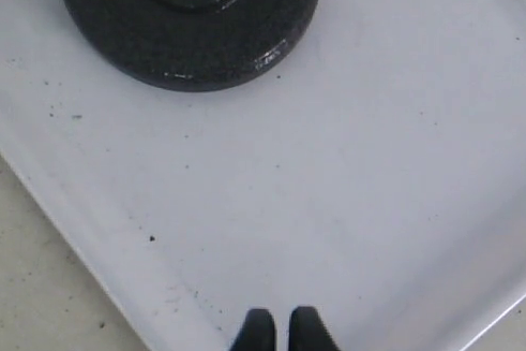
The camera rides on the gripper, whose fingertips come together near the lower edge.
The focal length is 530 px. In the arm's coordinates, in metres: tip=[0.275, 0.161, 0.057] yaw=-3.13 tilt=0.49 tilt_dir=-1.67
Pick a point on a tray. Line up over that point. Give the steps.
Tray: pixel (397, 183)
Going straight down, the gripper lands at: (271, 316)
Offset right in the picture: about 0.046 m
Offset up in the picture: about 0.048 m
Picture right, in the arm's axes = (cos(yaw), sin(yaw)) = (cos(-3.13), sin(-3.13)) = (-1.000, -0.012)
Picture up, in the arm's axes = (-sin(yaw), cos(yaw)) = (0.012, -1.000)
Move = offset right * picture right + offset up * picture up = 0.046 * (-1.000, -0.012) + 0.048 * (0.012, -1.000) = (-0.045, -0.049) m
Target = tip + move = (0.275, 0.161) + (-0.045, -0.049) = (0.230, 0.112) m
Length of the move = sqrt((-0.045)^2 + (-0.049)^2) = 0.067 m
Lined up already (within 0.02 m)? 0.067 >= 0.02, so no
